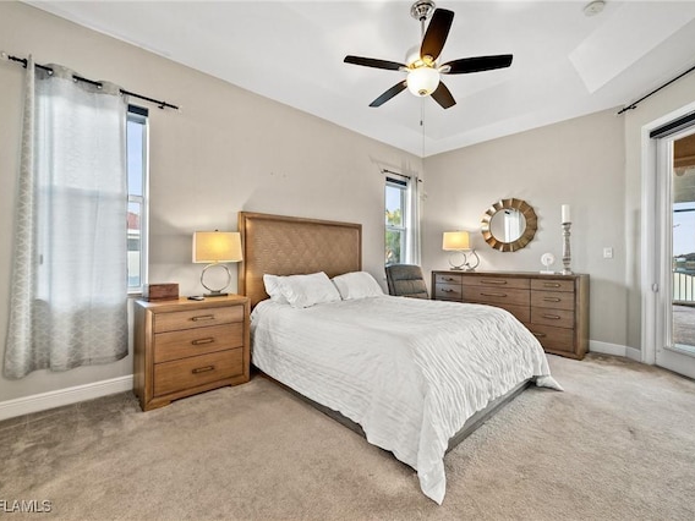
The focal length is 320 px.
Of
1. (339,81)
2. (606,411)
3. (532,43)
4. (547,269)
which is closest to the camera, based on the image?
(606,411)

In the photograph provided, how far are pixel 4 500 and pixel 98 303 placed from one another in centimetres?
132

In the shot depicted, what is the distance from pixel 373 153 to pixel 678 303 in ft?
13.1

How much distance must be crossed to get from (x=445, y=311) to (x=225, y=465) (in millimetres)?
1909

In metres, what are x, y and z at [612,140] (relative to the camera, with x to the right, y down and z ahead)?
(3.14, -1.42, 3.65)

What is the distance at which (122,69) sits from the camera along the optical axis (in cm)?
278

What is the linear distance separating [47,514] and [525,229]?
502cm

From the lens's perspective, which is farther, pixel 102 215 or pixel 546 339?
pixel 546 339

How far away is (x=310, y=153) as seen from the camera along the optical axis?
4095 mm

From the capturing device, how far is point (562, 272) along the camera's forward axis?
3917 millimetres

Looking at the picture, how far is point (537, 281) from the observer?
3.68 meters

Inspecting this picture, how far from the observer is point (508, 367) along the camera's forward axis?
91.6 inches

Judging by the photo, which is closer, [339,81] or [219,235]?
[219,235]

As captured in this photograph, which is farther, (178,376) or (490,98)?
(490,98)

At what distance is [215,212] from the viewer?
328cm

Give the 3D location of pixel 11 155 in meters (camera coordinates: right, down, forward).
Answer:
(-2.33, -0.73, 2.31)

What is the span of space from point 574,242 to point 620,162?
103cm

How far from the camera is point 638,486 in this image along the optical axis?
5.01ft

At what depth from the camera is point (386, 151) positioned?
16.6ft

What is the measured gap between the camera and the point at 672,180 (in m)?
3.13

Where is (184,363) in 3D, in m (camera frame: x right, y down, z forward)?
(-1.26, 0.80, 2.53)

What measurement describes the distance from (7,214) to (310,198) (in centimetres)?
265

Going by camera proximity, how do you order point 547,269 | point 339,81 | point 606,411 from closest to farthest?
point 606,411, point 339,81, point 547,269
